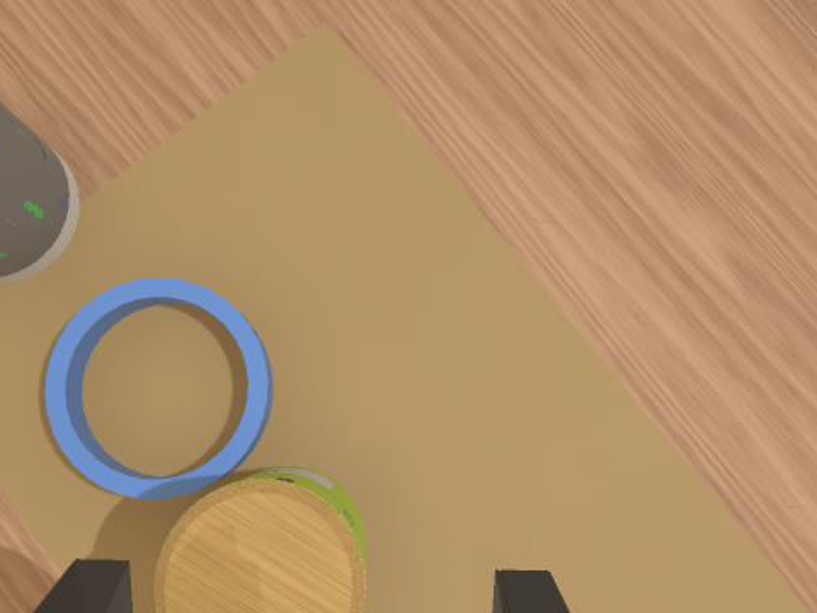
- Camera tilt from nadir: 8 deg
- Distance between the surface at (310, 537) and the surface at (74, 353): 0.158m
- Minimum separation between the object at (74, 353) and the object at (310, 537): 0.007m
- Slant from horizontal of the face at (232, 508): 1 deg
